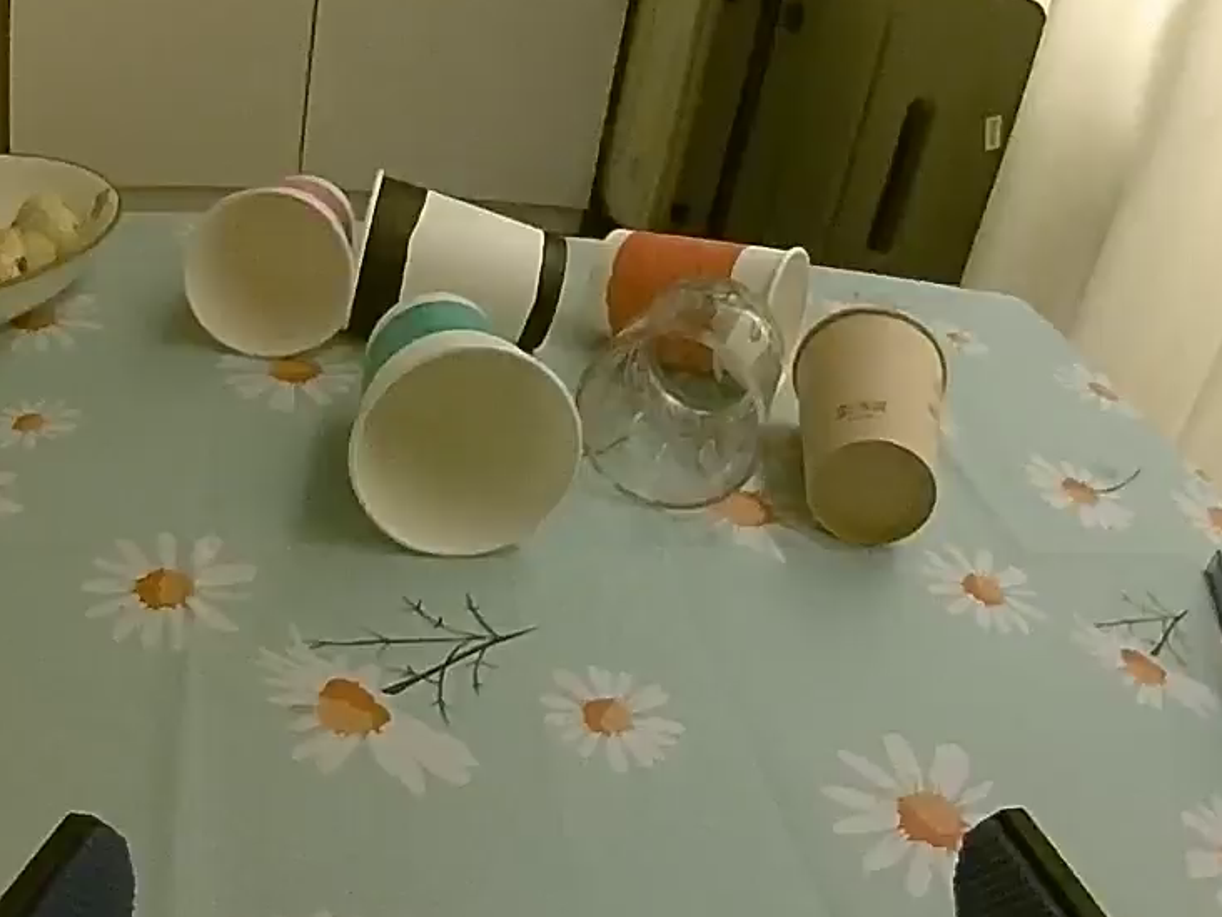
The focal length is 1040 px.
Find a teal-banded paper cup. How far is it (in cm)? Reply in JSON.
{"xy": [466, 441], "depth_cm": 33.0}
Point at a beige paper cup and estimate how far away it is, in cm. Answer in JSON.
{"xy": [865, 366], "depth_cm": 39.6}
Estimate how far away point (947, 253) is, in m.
1.320
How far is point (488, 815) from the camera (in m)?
0.263
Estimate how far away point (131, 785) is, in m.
0.247
